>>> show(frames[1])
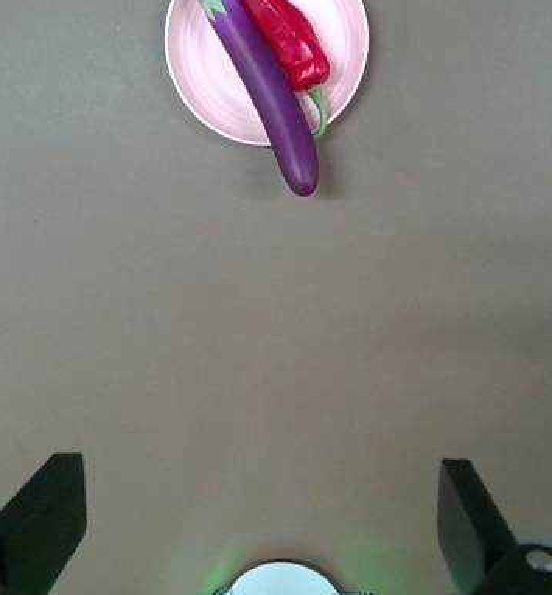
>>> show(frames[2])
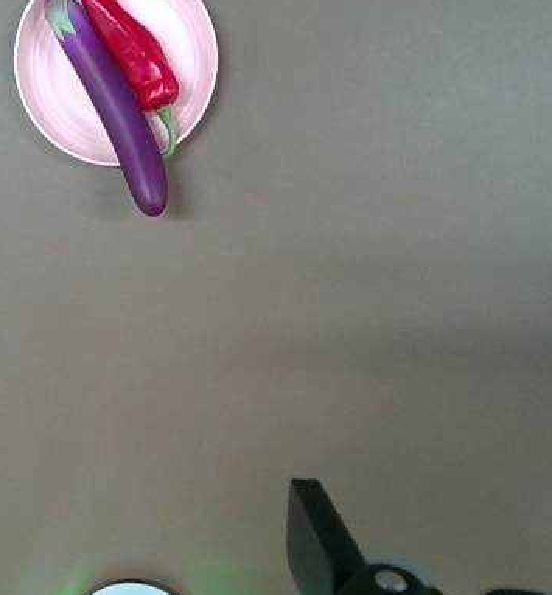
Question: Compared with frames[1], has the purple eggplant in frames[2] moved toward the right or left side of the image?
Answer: Left

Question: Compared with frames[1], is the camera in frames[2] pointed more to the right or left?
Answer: Right

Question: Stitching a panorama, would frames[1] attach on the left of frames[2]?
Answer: Yes

